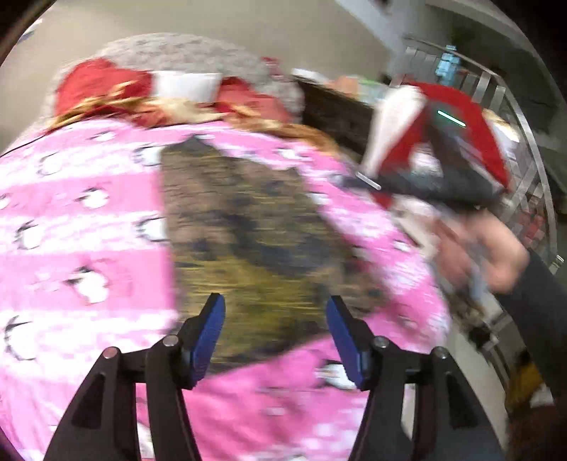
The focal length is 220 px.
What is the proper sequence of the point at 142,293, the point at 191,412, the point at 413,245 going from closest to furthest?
the point at 191,412 → the point at 142,293 → the point at 413,245

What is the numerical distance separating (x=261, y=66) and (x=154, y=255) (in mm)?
1130

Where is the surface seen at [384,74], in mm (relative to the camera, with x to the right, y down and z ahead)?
(1141, -1736, 1521)

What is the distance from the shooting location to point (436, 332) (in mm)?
277

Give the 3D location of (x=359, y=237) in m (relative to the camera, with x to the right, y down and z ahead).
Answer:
(0.151, -0.008, 0.367)

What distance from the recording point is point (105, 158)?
9.26 inches

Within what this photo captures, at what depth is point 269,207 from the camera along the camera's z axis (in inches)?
10.84

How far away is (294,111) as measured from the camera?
1085 millimetres

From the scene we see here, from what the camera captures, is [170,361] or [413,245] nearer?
[170,361]

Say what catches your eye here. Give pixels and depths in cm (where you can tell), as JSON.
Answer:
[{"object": "pink penguin blanket", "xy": [89, 248], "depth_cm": 17.0}, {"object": "metal rack", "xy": [525, 142]}]

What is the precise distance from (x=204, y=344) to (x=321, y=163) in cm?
63.1

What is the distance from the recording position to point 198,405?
0.119 metres

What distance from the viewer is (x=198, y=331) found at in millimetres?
80

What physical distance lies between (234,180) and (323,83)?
4.486 feet

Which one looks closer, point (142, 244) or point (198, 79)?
point (142, 244)

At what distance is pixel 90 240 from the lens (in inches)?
6.96

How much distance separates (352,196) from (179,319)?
429mm

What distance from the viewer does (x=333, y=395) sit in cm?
15.0
